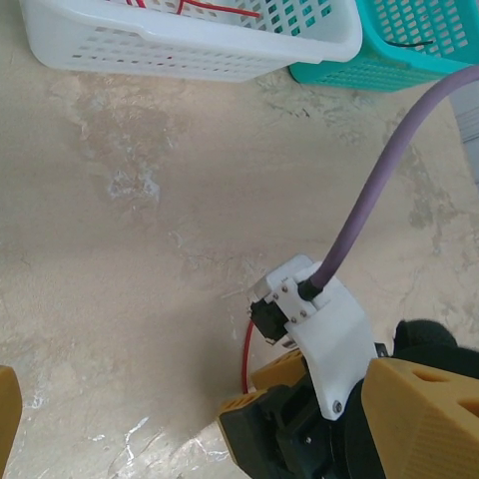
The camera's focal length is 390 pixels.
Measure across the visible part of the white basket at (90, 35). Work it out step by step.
Physical size ≈ 23.9 cm
Opposite edges: (29, 40), (360, 40)
Size in pixels = 360 - 29 = 331 px
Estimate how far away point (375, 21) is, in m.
0.521
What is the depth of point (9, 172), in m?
0.246
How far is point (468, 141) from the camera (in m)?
0.660
